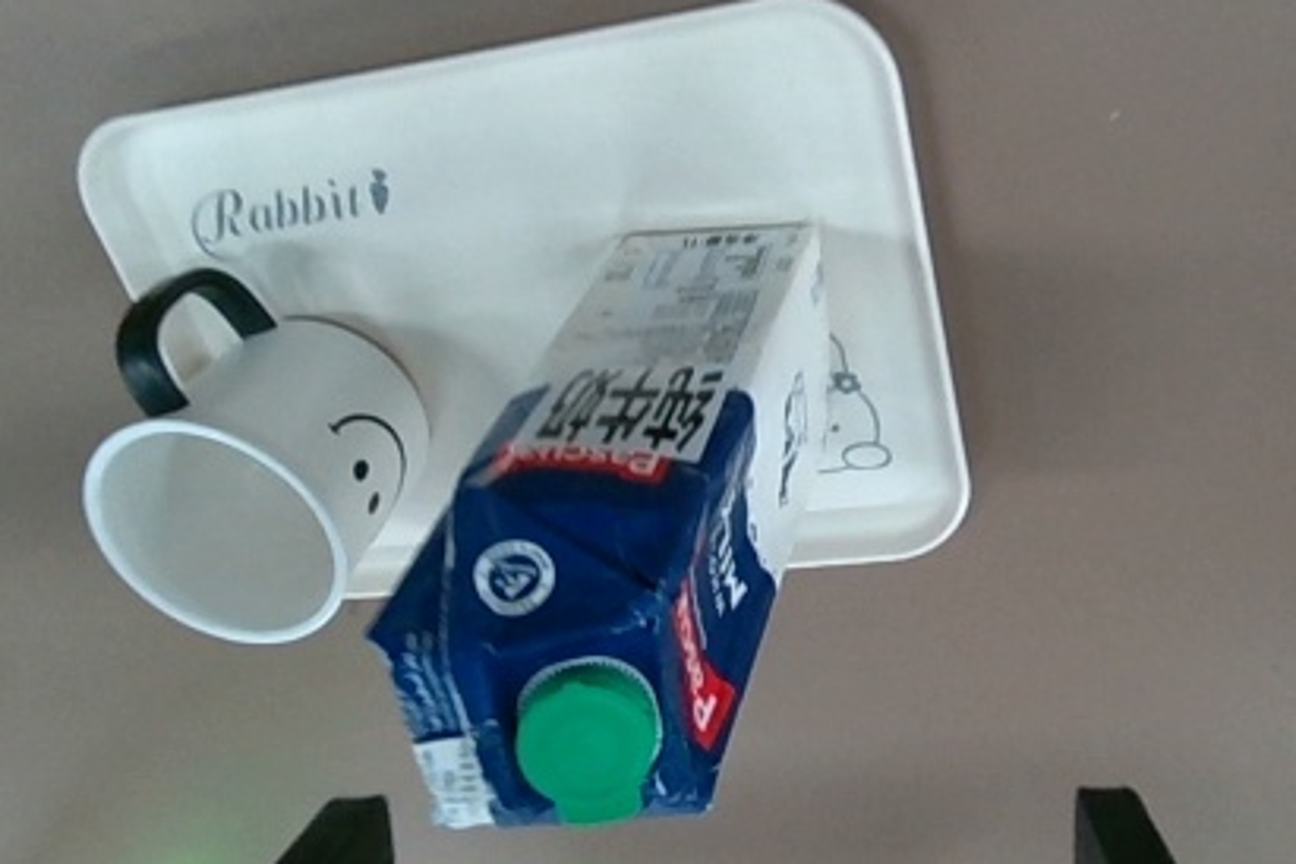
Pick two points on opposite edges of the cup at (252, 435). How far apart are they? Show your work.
Physical size ~ 11.5 cm
Opposite edges: (168, 613), (307, 319)
Size in pixels = sqrt((307 - 168)**2 + (613 - 319)**2) = 325 px
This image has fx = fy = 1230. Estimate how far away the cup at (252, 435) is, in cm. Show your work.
Distance = focal length * physical size / size in pixels = 1230 * 11.5 / 325 = 43.5 cm
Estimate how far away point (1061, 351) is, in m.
0.437
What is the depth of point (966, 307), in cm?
43.3
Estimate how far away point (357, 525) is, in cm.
42.2
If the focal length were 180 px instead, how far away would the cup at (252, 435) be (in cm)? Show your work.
Distance = focal length * physical size / size in pixels = 180 * 11.5 / 325 = 6.4 cm
